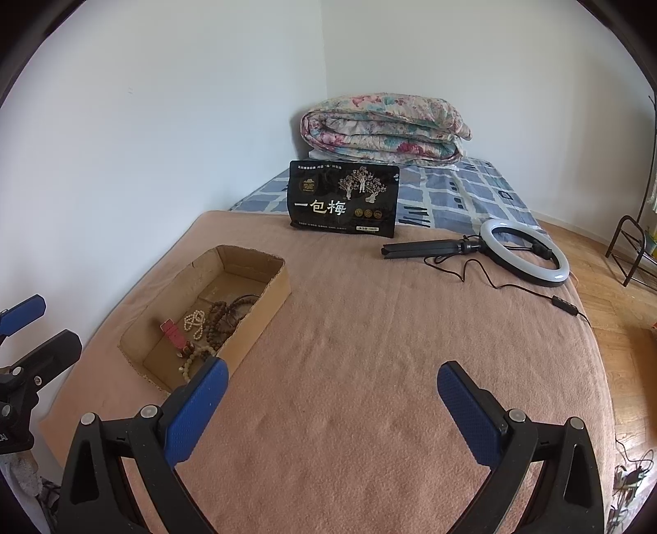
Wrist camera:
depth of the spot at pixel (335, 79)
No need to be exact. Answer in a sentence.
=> The photo places the spot at pixel (335, 79) at a depth of 114 cm.
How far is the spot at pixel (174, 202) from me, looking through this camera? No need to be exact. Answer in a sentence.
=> The scene depth at the spot at pixel (174, 202) is 54 cm.
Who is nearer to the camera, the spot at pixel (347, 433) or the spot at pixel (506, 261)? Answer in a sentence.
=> Of the two, the spot at pixel (347, 433) and the spot at pixel (506, 261), the one nearest the camera is the spot at pixel (347, 433).
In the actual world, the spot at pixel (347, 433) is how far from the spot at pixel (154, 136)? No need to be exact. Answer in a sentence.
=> The real-world distance between the spot at pixel (347, 433) and the spot at pixel (154, 136) is approximately 69 cm.
